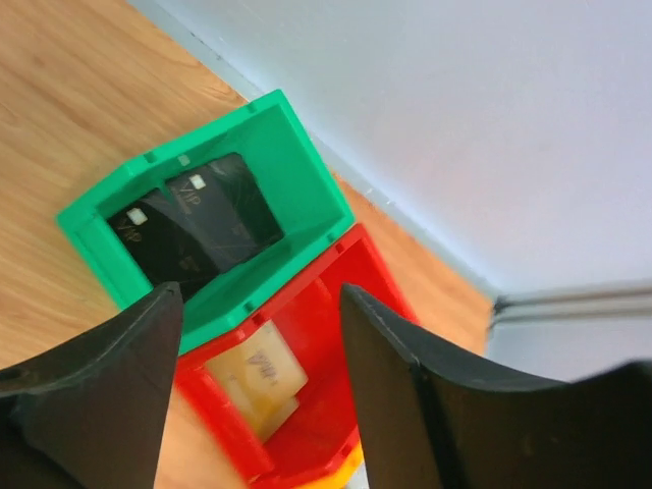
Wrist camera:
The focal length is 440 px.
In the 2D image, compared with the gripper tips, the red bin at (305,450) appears lower.
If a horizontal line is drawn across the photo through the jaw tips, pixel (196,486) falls below it.
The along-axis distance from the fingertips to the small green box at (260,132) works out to 21.9 centimeters.
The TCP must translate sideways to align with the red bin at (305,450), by 3.6 centimeters right.
